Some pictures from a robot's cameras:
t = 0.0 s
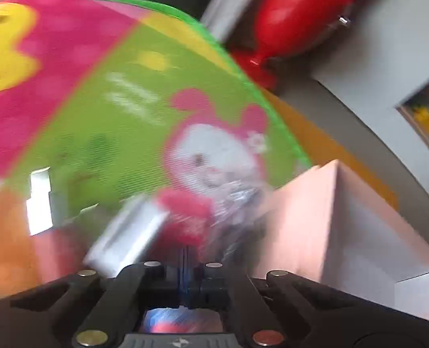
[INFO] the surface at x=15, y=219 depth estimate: 13.3 centimetres
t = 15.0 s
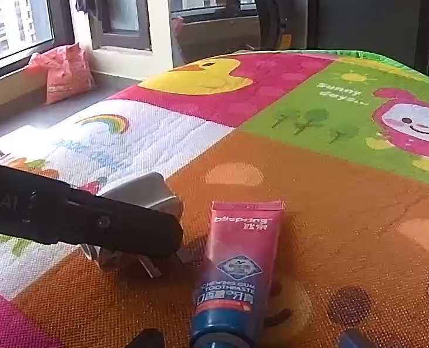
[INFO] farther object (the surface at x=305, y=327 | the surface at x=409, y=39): the surface at x=409, y=39
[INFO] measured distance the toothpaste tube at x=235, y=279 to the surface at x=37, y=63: 208.7 centimetres
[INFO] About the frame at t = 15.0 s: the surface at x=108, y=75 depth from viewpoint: 206.5 centimetres
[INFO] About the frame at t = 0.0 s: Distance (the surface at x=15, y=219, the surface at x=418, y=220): 195.5 centimetres
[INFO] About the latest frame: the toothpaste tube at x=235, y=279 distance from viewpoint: 16.9 centimetres
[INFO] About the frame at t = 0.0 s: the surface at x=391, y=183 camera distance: 147.5 centimetres
